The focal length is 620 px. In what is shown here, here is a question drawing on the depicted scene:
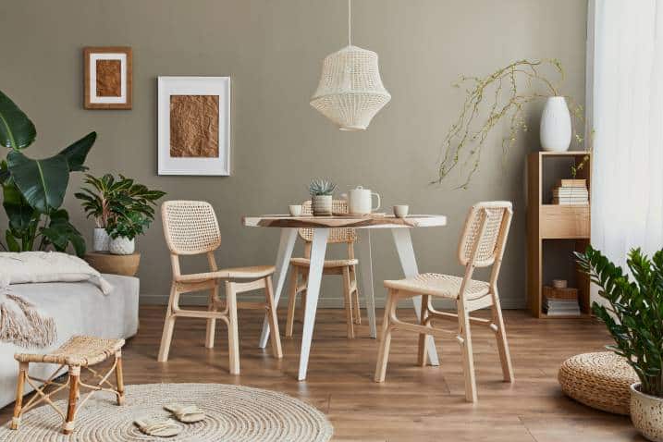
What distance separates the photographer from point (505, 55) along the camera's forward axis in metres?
4.56

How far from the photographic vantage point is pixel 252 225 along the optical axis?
296 cm

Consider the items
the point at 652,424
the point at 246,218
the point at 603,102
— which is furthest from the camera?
the point at 603,102

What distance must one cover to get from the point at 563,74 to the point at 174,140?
2902 millimetres

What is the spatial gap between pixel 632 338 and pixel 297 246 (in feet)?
9.51

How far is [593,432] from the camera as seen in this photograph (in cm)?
213

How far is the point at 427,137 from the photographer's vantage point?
4.62 m

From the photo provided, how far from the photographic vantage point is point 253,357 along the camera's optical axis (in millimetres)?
3170

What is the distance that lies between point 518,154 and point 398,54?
1157 millimetres

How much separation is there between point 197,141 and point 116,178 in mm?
683

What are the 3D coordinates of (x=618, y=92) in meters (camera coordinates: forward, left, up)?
(3.86, -1.78, 0.80)

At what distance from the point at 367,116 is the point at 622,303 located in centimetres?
163

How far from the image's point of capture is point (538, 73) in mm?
4546

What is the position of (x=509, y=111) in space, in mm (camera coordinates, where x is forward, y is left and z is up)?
(4573, -1305, 805)

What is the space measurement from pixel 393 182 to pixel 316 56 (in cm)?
109

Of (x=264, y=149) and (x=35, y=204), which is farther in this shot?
(x=264, y=149)

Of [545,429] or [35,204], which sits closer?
[545,429]

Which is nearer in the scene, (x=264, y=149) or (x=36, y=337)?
(x=36, y=337)

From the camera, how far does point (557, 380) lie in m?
2.75

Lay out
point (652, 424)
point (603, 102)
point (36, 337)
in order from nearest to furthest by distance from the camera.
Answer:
point (652, 424)
point (36, 337)
point (603, 102)

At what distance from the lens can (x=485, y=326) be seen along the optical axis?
8.94ft

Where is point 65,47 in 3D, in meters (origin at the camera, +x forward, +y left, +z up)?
(4.69, 2.01, 1.31)

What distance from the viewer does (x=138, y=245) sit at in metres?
4.72
